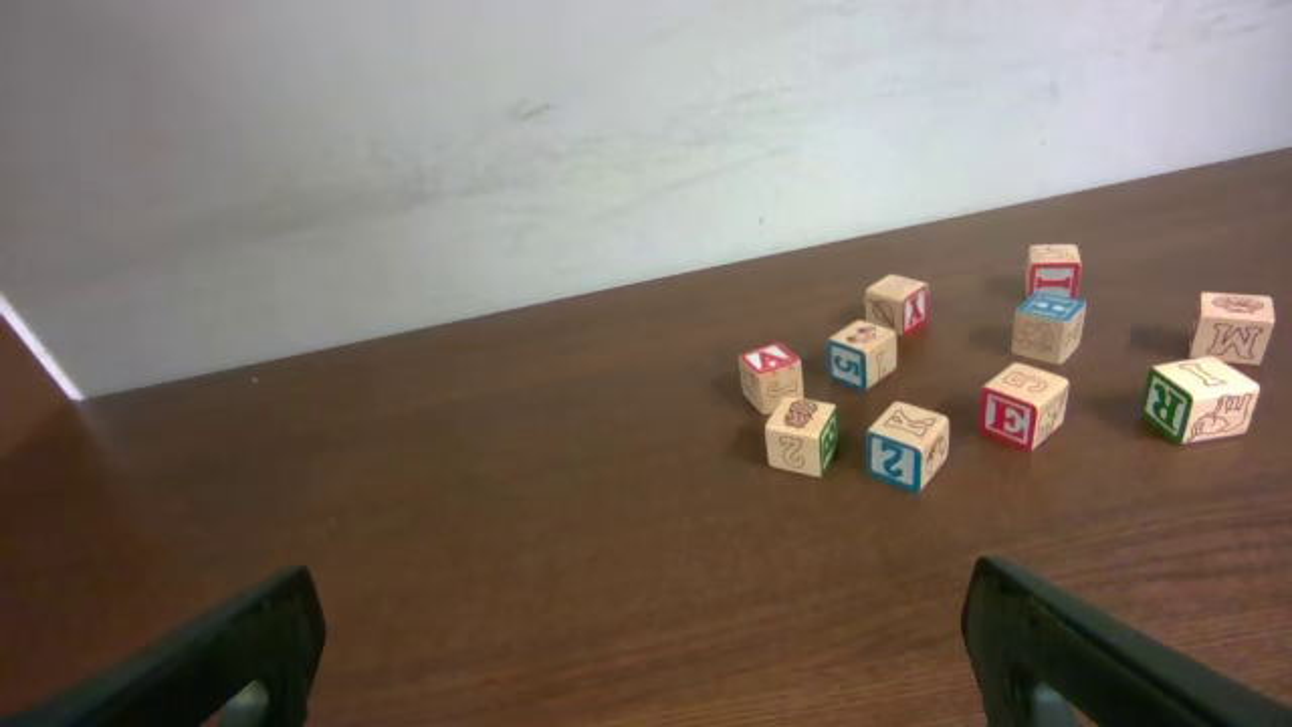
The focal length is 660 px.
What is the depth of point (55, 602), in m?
0.393
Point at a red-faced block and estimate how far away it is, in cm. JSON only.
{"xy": [1024, 410], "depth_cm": 33.6}
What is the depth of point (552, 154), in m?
0.574
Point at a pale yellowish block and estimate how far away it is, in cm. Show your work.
Position in the image: (1200, 396)
Edges: (1194, 357), (1208, 439)
Size in the image = sqrt((1208 - 1194)**2 + (439 - 357)**2) = 83 px
Actual size ~ 4.1 cm
Depth = focal length * actual size / size in the image = 660 * 4.1 / 83 = 32.6 cm
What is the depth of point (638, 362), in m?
0.503
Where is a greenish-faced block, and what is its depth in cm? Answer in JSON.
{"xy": [802, 437], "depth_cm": 35.0}
